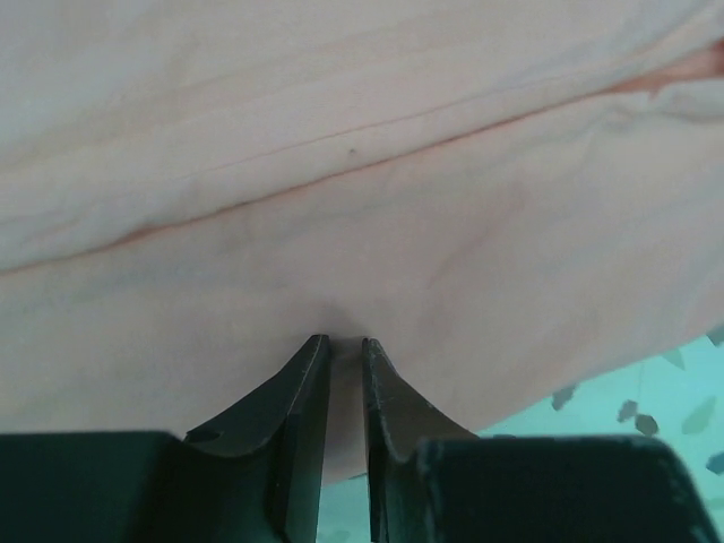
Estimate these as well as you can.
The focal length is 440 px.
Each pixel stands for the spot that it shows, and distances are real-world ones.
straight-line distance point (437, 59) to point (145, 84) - 8.8 centimeters
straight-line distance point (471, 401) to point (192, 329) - 10.1 centimeters
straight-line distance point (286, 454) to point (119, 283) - 9.6 centimeters
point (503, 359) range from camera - 16.2 centimeters
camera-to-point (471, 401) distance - 16.3 centimeters
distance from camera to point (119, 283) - 13.5 centimeters
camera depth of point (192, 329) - 14.1 centimeters
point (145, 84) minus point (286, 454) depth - 5.9 centimeters
